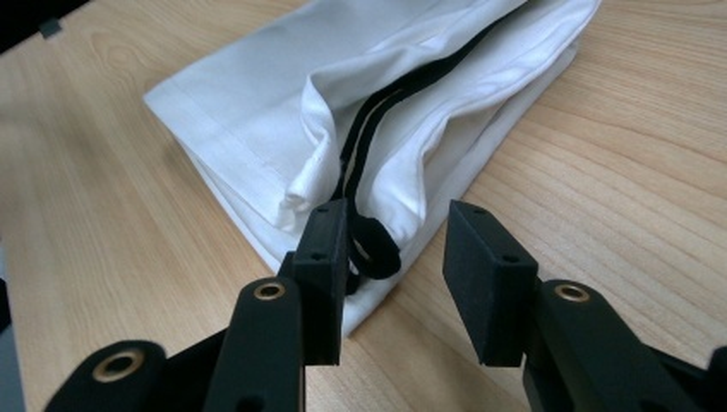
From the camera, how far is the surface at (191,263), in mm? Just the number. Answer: 172
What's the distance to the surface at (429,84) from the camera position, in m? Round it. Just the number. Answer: 0.18
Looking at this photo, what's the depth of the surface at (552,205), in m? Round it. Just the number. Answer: 0.14
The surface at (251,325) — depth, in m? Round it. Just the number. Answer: 0.06
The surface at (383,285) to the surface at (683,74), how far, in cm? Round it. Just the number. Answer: 16
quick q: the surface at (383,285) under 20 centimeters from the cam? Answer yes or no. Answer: Yes
